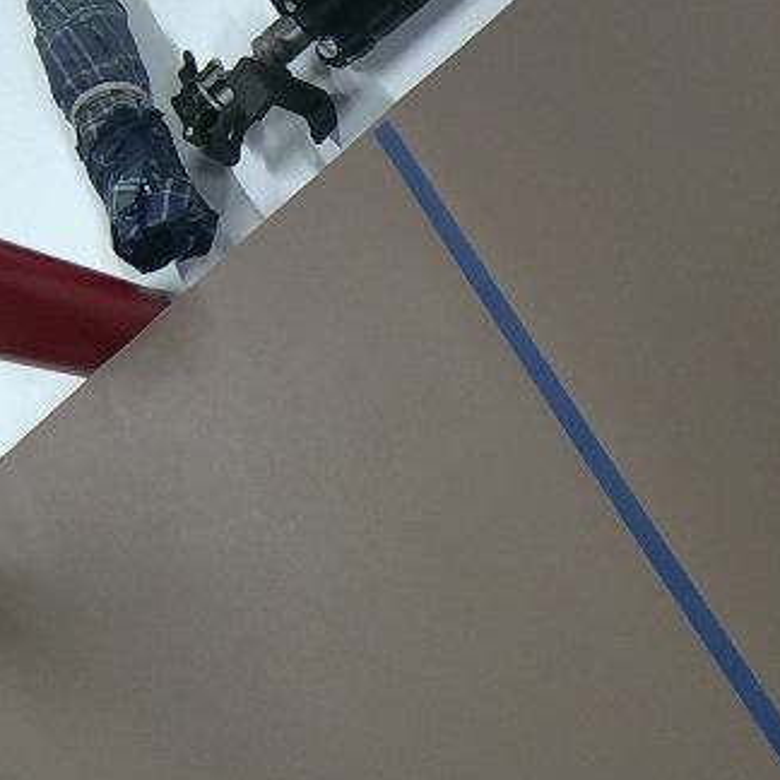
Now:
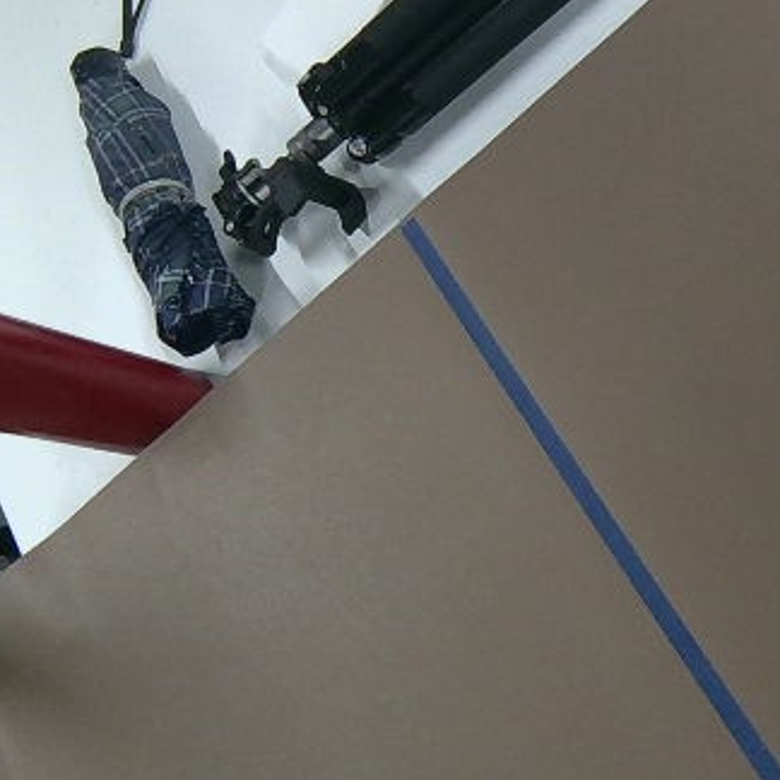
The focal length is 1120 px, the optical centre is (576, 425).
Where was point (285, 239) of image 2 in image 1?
[249, 147]
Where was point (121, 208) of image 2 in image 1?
[73, 112]
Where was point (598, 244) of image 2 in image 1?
[588, 150]
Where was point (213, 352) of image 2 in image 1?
[172, 269]
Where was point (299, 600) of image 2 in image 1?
[264, 530]
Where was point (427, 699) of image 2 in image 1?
[400, 635]
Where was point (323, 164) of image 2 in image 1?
[291, 67]
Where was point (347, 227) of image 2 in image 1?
[316, 135]
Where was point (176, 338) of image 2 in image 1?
[133, 252]
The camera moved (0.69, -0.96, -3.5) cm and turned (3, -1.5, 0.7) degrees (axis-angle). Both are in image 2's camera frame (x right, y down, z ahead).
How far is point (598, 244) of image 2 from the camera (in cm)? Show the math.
Match in image 1: (588, 150)
Lens distortion: small
With the camera's turn undone = (588, 150) rotated by (-3, 1.5, -0.7) degrees = (614, 211)
Shift in y = 211 - 244 = -33 px
Pixels from centre = 211 - 425 = -214 px
Depth = (focal length × move down - pixels from centre × move ahead) / shift = (1120 × (-0.96) - (-214) × (-3.5)) / (-33) = (-1075.2 - 749) / (-33) = -1824.2 / (-33) = 55.3 cm
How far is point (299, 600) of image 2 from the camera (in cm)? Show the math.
Match in image 1: (264, 530)
Lens distortion: small
With the camera's turn undone = (264, 530) rotated by (-3, 1.5, -0.7) degrees = (295, 592)
Shift in y = 592 - 600 = -8 px, too small to triangulate
Estimated depth ≈ 58.4 cm
